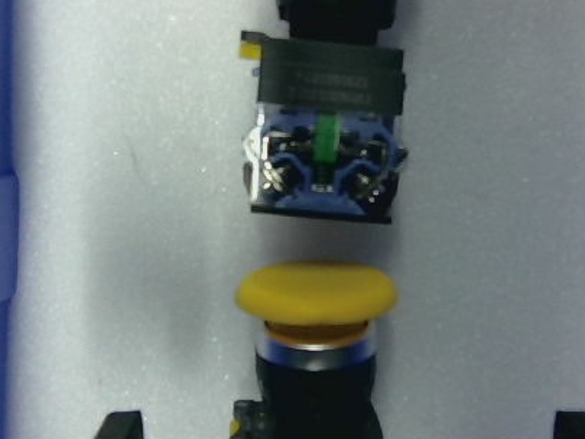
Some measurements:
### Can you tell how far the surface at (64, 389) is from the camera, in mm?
187 mm

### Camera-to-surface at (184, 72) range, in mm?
175 mm

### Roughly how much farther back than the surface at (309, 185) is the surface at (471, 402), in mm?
38 mm

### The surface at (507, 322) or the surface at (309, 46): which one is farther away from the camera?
the surface at (507, 322)

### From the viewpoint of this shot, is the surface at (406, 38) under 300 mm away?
yes

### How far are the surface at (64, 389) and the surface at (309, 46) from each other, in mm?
115 mm

